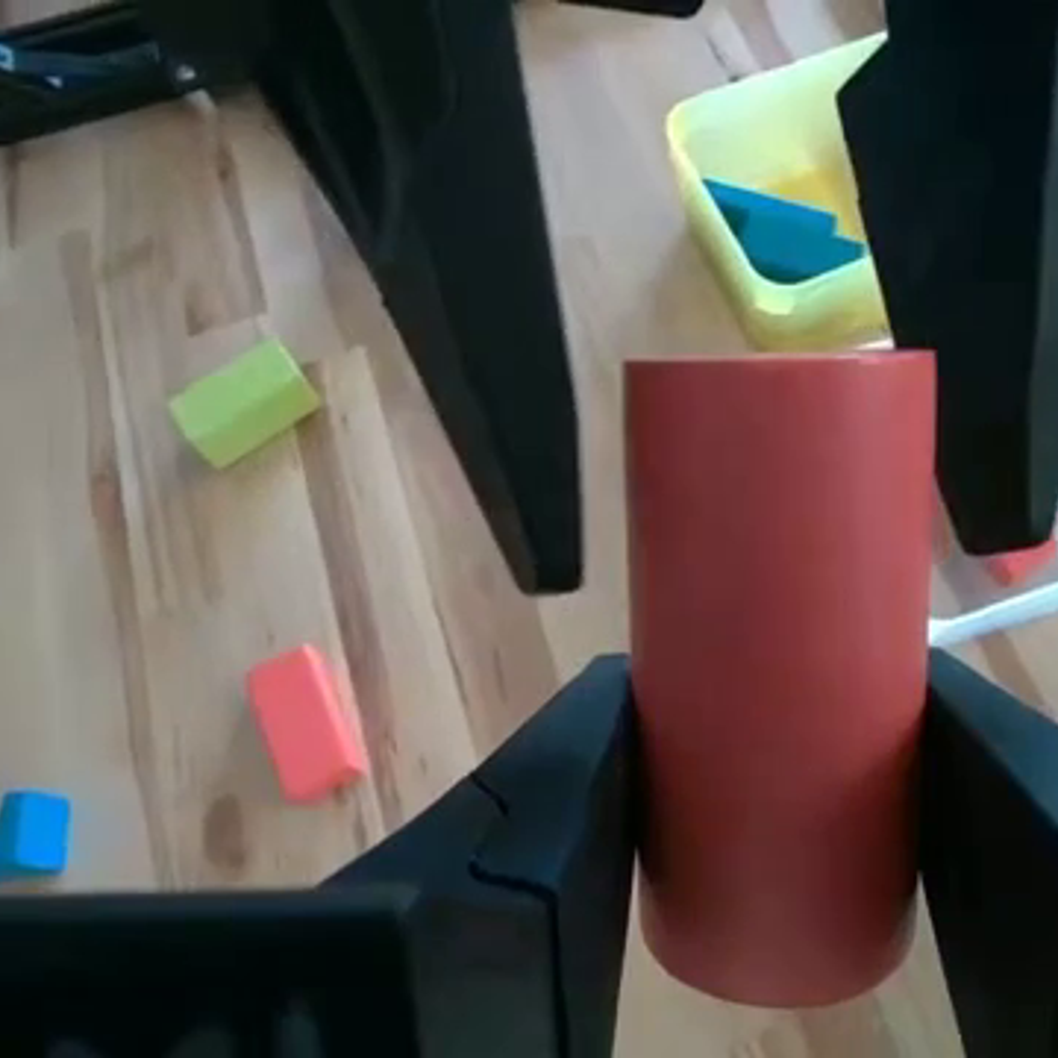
Operator: If objects in the photo were listed from top to bottom, which of the red cylinder block located at 780,648 or the blue block located at 774,239 would come later?
A) the red cylinder block
B) the blue block
Robot: A
Operator: Suppose a lens blur is added that grows stronger with distance from the camera. Which of the blue block located at 774,239 or the red cylinder block located at 780,648 would be less blurred?
A) the red cylinder block
B) the blue block
Robot: A
